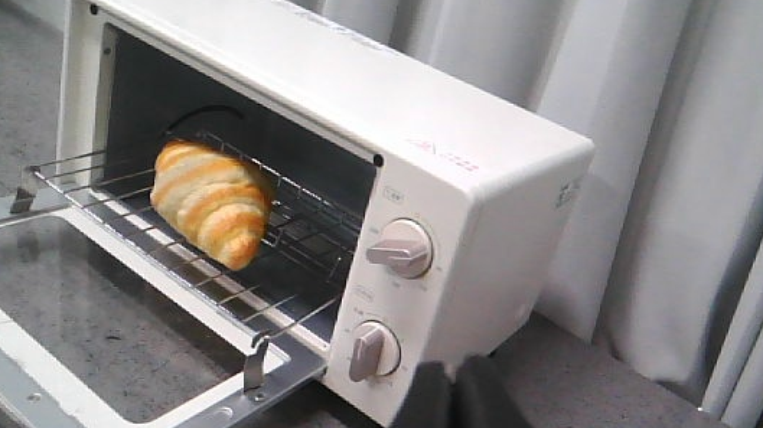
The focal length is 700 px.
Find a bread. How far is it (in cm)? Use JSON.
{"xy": [214, 198], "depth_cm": 48.9}
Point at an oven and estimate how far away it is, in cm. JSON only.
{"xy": [424, 192], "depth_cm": 41.3}
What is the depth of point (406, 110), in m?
0.485
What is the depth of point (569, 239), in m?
0.686
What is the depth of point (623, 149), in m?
0.643
